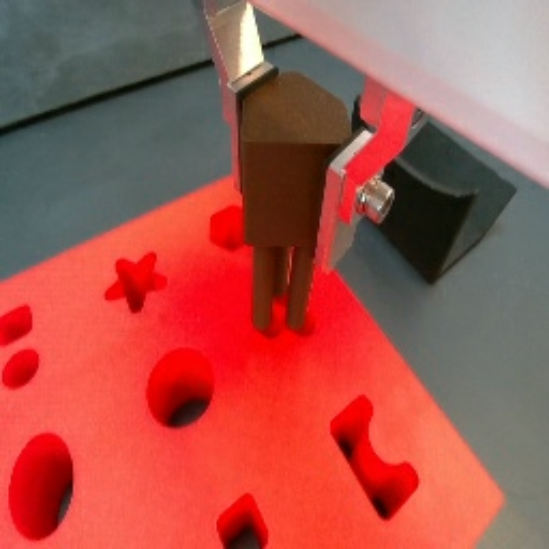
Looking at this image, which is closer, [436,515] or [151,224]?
[436,515]

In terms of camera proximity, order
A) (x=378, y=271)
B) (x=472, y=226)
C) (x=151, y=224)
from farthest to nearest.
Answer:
(x=472, y=226) > (x=378, y=271) > (x=151, y=224)

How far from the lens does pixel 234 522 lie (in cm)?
16.7

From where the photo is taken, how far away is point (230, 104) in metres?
0.13

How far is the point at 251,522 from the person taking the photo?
17.8 centimetres

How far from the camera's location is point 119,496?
0.491 feet

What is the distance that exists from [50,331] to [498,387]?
0.30m

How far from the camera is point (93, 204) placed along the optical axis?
1.040ft

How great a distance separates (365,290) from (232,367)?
141 millimetres

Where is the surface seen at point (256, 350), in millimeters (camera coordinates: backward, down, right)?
(-190, 31, -7)

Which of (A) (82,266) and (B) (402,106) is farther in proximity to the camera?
(A) (82,266)

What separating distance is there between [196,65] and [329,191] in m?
0.43

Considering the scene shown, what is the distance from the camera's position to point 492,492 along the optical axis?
158mm

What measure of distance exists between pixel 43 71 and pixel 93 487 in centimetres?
37.7

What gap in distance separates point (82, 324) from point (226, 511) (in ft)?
0.38

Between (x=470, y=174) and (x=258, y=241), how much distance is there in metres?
0.28

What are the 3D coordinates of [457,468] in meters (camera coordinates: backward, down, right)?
(-0.163, 0.070, 0.093)

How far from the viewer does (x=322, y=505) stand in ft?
0.50

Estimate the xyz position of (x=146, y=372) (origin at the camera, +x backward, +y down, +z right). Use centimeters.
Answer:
(-18.1, 3.9, -6.5)

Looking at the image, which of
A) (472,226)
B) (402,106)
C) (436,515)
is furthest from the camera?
(472,226)

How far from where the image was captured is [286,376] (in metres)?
0.18

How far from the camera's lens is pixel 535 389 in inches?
9.44

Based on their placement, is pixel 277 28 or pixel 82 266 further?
pixel 277 28
